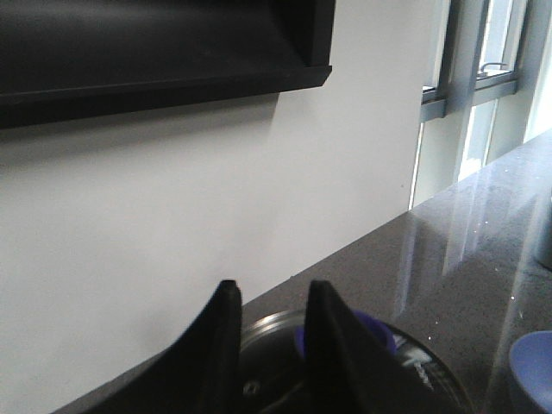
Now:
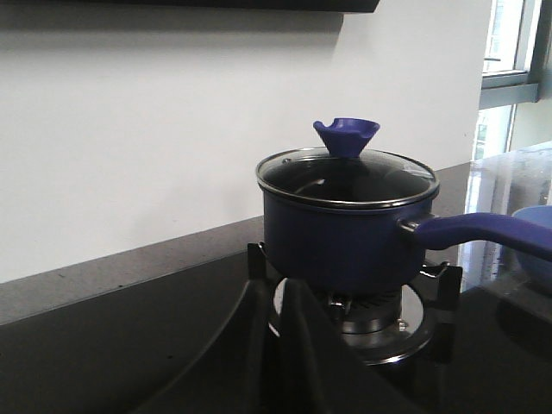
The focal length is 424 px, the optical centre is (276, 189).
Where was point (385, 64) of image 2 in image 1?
[326, 127]
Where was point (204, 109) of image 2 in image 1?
[102, 231]
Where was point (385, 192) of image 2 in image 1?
out of view
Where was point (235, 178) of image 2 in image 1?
[151, 304]
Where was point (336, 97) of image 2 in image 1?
[275, 175]
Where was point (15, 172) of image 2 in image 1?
out of view
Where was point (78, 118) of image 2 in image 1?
out of view
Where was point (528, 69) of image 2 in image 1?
[433, 84]
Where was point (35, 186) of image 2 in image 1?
out of view
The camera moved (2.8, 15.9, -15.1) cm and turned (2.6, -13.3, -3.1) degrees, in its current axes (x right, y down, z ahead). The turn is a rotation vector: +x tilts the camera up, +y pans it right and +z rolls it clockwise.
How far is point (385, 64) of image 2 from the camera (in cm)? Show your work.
Same point in image 1: (326, 127)
Lens distortion: small
With the camera's turn undone = (326, 127) rotated by (-2.6, 13.3, 3.1) degrees = (433, 149)
Disparity in y = 149 - 64 = 85 px
Pixels from centre = 149 - 189 = -40 px
Depth = (focal length * move down - pixels from centre * move ahead) / disparity = (424 * 15.9 - (-40) * (-15.1)) / 85 = (6741.6 - 604) / 85 = 6137.6 / 85 = 72.2 cm
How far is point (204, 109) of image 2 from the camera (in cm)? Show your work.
Same point in image 1: (102, 231)
Lens distortion: small
With the camera's turn undone = (102, 231) rotated by (-2.6, 13.3, 3.1) degrees = (206, 241)
Disparity in y = 241 - 109 = 132 px
Pixels from centre = 241 - 189 = 52 px
Depth = (focal length * move down - pixels from centre * move ahead) / disparity = (424 * 15.9 - 52 * (-15.1)) / 132 = (6741.6 - (-785.2)) / 132 = 7526.8 / 132 = 57.0 cm
